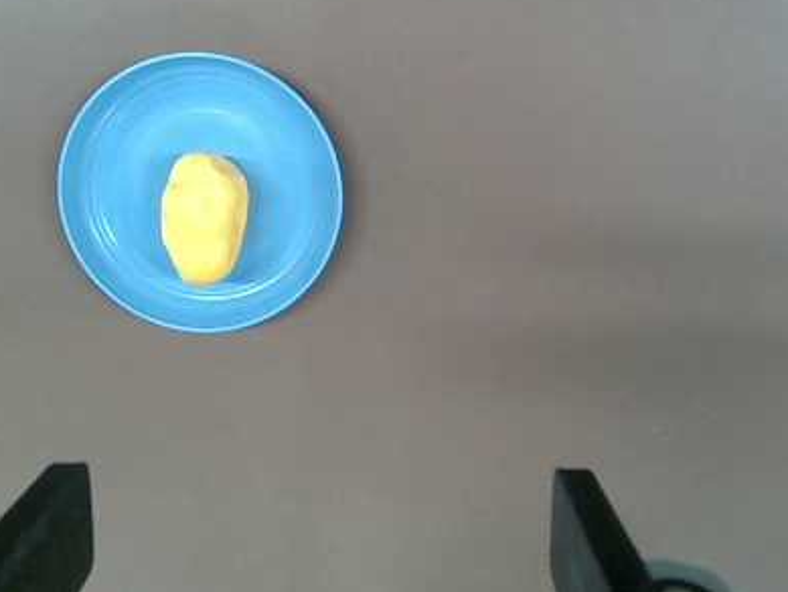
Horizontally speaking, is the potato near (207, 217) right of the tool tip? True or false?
False.
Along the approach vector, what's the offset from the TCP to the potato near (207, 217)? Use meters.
0.359 meters.
